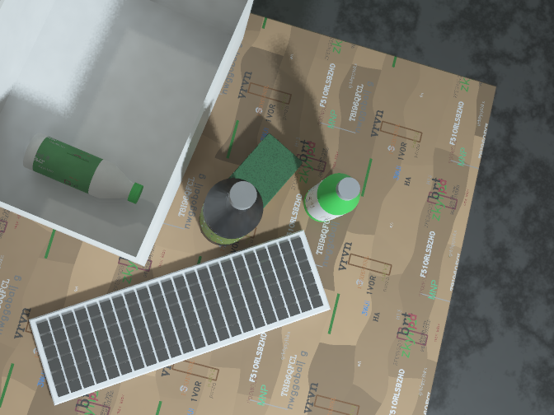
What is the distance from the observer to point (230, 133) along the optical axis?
101.8 cm

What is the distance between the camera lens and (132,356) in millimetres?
937

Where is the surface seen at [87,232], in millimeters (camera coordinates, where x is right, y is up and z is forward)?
(-288, -38, 962)

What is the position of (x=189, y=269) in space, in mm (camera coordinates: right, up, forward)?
(-133, -95, 968)

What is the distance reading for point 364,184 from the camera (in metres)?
1.04

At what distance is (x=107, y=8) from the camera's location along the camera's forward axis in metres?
1.01

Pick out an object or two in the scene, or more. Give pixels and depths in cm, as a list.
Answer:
- bottle (332, 198): 89.2 cm
- keyboard (177, 316): 95.7 cm

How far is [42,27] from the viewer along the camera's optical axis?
98.8 cm

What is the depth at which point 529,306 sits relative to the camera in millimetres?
1829

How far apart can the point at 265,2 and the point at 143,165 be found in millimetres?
992

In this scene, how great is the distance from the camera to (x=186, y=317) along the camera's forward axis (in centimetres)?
95.6

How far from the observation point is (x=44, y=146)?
2.997ft

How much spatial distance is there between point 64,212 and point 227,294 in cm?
27.7

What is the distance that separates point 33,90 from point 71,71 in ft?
0.21

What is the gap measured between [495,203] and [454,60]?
1.407 ft
